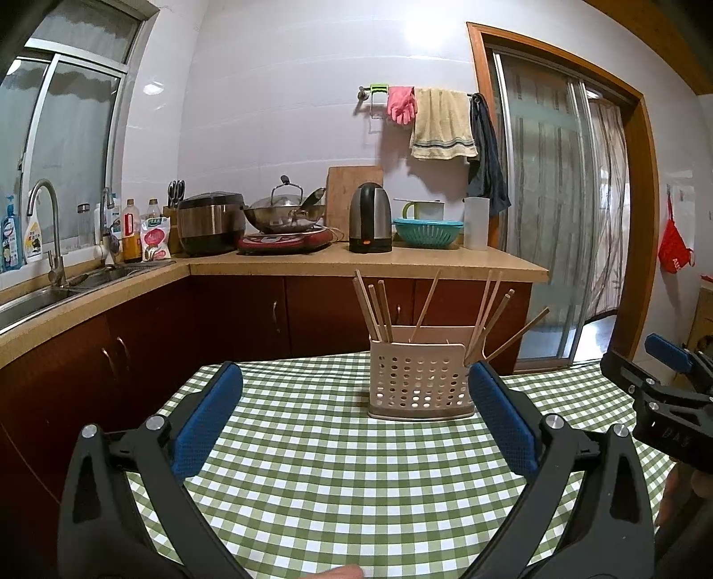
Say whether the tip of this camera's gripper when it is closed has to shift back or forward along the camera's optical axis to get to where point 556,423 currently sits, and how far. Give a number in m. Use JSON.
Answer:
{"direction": "back", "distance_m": 0.070}

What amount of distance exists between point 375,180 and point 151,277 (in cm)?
97.6

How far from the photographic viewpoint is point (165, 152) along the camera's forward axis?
1.144 meters

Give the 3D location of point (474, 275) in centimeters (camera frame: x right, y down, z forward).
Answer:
(31.9, -3.4, 69.3)

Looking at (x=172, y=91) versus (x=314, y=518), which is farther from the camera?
(x=172, y=91)

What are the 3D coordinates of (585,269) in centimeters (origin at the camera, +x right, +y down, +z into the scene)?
(146.4, -11.9, 129.8)

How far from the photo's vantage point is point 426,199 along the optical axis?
1201 mm

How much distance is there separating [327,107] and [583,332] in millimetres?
2238

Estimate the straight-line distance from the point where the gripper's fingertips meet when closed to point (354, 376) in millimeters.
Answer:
440

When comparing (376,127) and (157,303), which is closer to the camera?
(157,303)

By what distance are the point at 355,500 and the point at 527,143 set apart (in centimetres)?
186.7

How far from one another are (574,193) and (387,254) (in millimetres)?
1495

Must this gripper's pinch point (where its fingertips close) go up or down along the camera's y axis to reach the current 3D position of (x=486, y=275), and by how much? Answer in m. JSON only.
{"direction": "up", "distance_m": 0.070}

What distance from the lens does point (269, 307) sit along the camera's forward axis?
0.807 metres

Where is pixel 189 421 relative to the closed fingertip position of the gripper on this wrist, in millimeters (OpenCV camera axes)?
(-53, 8, -62)

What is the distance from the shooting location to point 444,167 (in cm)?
115.1

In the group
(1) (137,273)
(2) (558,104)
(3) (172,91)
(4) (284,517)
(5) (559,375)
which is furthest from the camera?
(2) (558,104)

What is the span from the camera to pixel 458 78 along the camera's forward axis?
1.012 metres

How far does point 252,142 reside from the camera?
1.209m

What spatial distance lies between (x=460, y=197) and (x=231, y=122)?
1261mm

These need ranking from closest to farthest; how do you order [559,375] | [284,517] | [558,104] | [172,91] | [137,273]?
[284,517], [559,375], [137,273], [172,91], [558,104]

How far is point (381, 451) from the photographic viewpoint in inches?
13.57

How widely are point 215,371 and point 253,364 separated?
0.097 meters

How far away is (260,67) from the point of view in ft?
3.570

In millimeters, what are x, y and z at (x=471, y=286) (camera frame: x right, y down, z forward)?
(323, -5, 720)

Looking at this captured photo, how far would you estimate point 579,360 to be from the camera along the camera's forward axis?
1518 millimetres

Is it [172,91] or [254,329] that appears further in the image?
[172,91]
